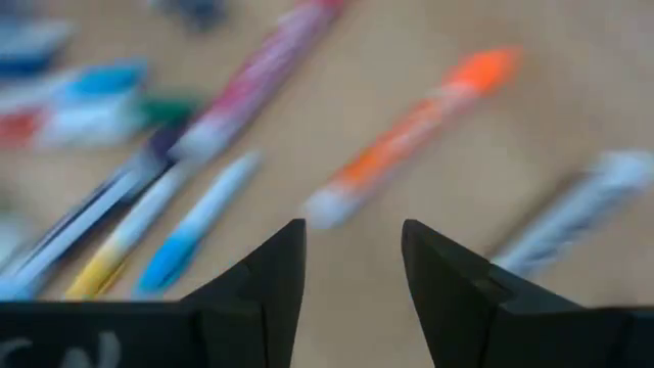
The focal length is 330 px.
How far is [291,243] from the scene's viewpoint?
86 millimetres

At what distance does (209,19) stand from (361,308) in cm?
17.6

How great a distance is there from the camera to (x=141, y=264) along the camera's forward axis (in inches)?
6.98

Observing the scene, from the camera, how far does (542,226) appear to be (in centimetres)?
15.4

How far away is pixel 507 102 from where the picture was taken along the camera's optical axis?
0.17 meters

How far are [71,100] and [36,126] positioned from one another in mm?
29

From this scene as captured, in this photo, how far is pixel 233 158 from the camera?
0.581 ft

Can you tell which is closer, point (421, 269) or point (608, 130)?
point (421, 269)

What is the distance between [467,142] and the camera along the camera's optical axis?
0.549ft

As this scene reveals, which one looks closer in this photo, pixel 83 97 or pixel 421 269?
pixel 421 269

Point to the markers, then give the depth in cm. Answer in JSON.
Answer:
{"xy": [410, 130], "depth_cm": 16.9}

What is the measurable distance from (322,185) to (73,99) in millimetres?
148

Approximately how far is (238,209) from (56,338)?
0.14 metres

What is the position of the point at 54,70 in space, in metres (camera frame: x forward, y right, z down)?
(0.192, -0.158, -0.066)

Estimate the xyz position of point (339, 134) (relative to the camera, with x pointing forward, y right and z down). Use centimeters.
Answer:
(17.4, 0.7, -2.6)

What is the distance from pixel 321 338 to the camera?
16.6 cm

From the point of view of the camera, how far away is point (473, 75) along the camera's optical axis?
0.16m

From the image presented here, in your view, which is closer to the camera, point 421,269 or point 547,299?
point 547,299
